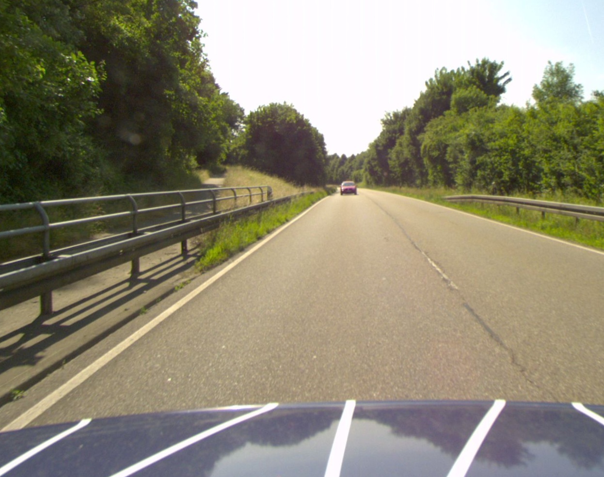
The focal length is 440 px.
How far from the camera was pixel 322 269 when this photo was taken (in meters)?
8.16

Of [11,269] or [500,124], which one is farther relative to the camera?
[500,124]

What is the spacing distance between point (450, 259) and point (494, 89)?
3705 centimetres

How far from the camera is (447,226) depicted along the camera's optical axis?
14.1 meters

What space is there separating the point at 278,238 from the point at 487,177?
1453 centimetres

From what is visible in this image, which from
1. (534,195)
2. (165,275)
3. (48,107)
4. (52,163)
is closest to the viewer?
(165,275)

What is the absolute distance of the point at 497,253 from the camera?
8.92m

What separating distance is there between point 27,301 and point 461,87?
44.2m

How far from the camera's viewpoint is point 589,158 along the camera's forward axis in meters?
13.2

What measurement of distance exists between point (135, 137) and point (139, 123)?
3.75ft

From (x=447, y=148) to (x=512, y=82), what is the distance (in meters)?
17.3

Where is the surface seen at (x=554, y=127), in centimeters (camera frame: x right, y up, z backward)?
(1110, 476, -1767)

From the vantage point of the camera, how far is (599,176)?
42.8ft

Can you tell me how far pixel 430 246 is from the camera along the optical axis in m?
10.2

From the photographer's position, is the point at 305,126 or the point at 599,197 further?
the point at 305,126

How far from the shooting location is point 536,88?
79.1 feet

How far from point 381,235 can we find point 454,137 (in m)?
17.8

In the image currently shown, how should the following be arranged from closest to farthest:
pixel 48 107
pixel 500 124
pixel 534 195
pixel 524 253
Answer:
pixel 524 253 → pixel 48 107 → pixel 534 195 → pixel 500 124

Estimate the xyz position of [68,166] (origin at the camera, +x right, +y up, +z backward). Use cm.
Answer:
(-625, 203, -1268)

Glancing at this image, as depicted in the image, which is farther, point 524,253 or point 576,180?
point 576,180

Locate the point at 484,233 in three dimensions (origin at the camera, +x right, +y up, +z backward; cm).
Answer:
(525, 14, -1207)

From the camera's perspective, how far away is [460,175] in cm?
2486

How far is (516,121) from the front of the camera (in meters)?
20.2
